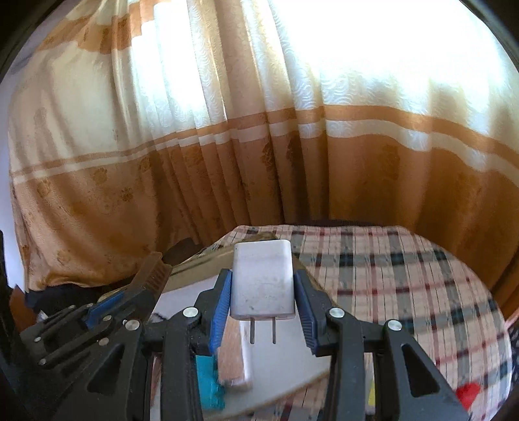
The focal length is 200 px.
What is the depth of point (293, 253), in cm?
30.5
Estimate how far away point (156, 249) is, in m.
1.103
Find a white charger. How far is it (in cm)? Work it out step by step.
Pixel: (263, 282)
Edges: (231, 293), (294, 290)
Size in pixels = sqrt((294 - 231)**2 + (293 - 290)**2) = 63 px
Actual size ~ 3.5 cm
Depth = focal length * actual size / size in pixels = 200 * 3.5 / 63 = 11.1 cm
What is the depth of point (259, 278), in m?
0.110
